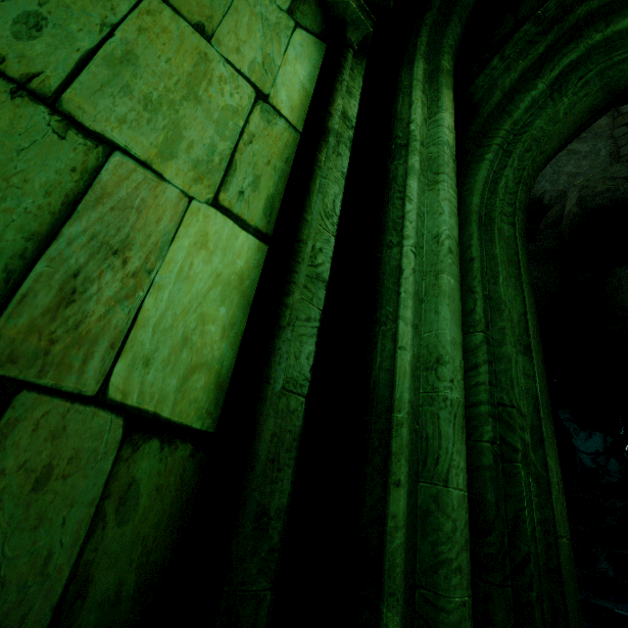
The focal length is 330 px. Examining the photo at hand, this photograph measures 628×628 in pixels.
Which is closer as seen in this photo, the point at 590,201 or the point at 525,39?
the point at 525,39

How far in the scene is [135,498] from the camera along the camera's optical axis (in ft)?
2.68

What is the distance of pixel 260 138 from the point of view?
4.64 ft

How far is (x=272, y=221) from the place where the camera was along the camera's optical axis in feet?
4.41

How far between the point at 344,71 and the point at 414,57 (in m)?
0.57

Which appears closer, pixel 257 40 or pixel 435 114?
pixel 257 40

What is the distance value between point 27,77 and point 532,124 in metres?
2.63

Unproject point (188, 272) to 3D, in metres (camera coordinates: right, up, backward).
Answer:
(-0.41, 0.14, -1.05)

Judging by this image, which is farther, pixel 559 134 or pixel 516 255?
pixel 559 134

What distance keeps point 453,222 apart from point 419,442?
104cm

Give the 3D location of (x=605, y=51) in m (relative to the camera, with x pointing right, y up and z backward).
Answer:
(1.75, 1.58, -1.98)

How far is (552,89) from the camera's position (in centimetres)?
213

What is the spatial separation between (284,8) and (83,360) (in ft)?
6.76

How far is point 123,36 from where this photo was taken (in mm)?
1093

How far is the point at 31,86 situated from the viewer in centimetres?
88

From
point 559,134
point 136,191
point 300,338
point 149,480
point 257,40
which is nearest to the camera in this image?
point 149,480

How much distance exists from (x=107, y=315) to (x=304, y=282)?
69cm

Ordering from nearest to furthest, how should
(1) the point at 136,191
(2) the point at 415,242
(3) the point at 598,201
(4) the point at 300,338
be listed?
1. (1) the point at 136,191
2. (4) the point at 300,338
3. (2) the point at 415,242
4. (3) the point at 598,201

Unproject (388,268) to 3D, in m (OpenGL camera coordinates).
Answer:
(0.33, 0.20, -1.45)

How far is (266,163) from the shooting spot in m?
1.40

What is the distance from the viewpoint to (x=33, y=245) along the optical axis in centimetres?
80

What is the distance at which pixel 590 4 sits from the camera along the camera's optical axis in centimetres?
191

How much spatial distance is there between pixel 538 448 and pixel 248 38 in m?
2.30
